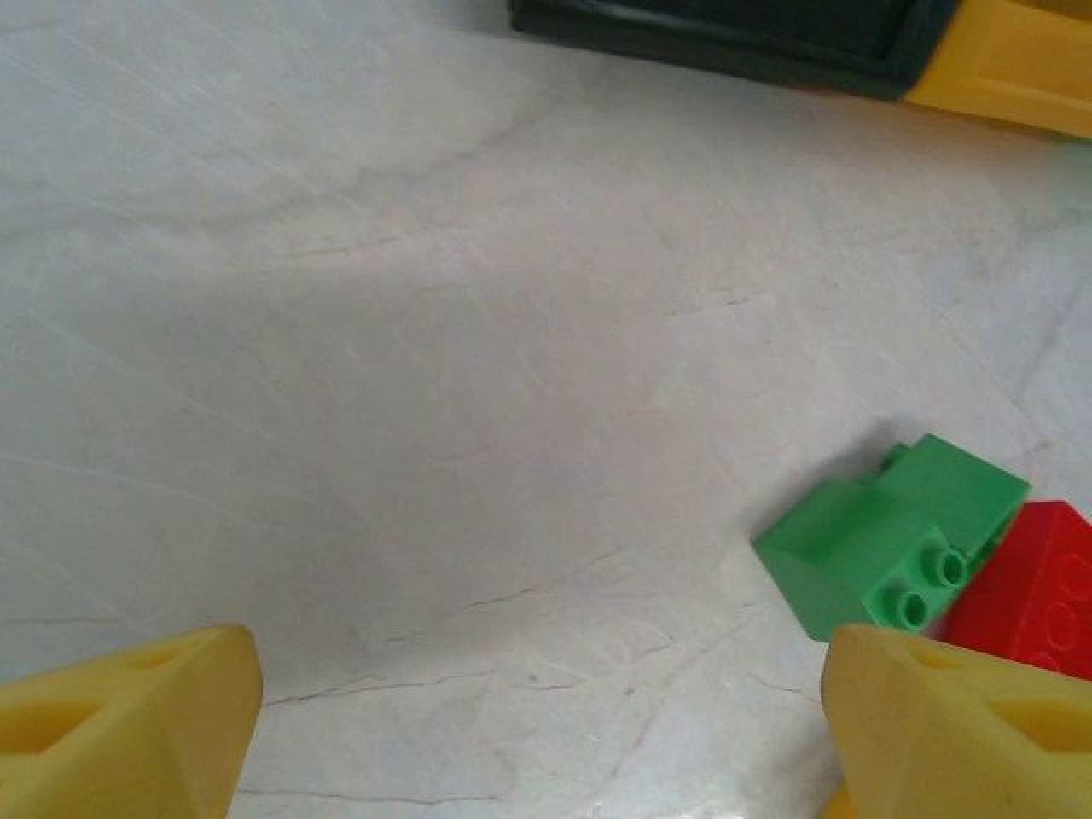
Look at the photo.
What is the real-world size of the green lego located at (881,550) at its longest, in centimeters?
roughly 6.8 cm
